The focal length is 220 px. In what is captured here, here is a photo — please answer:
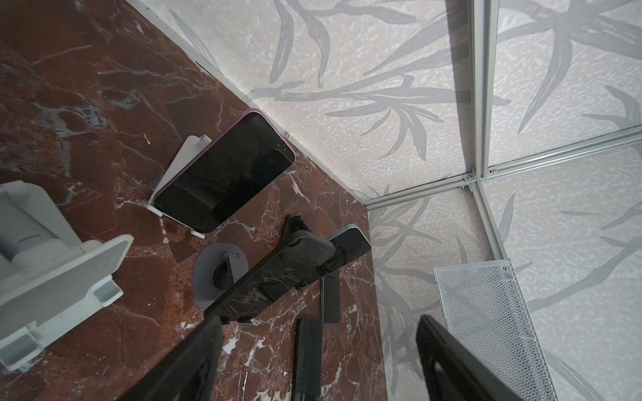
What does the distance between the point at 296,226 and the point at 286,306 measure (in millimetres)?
137

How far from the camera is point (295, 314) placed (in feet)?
1.325

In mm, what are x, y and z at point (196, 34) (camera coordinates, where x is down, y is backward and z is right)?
(-245, -356, -196)

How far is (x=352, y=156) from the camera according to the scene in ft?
2.158

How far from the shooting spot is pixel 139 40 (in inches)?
11.09

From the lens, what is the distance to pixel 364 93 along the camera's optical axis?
469 millimetres

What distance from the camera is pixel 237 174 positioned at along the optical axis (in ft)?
0.790

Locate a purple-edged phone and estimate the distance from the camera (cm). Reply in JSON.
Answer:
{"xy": [226, 174], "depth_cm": 23.7}

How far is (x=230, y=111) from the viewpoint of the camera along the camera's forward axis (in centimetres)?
38.4

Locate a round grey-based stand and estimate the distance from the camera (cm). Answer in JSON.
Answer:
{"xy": [208, 274], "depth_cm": 28.5}

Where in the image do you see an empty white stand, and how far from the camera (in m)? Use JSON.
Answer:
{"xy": [59, 277], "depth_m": 0.121}

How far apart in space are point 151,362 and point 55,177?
18.1 centimetres

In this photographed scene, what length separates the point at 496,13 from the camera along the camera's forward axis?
0.309 meters

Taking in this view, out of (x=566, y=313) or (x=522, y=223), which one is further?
(x=522, y=223)

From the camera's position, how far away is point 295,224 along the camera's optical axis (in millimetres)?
445

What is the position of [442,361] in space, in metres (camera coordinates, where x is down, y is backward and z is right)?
(0.050, -0.075, 0.041)

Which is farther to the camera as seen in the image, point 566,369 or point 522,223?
point 522,223

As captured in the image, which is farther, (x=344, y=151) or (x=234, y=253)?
(x=344, y=151)

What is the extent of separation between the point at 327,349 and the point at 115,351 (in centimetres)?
36.1

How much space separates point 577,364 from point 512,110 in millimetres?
566
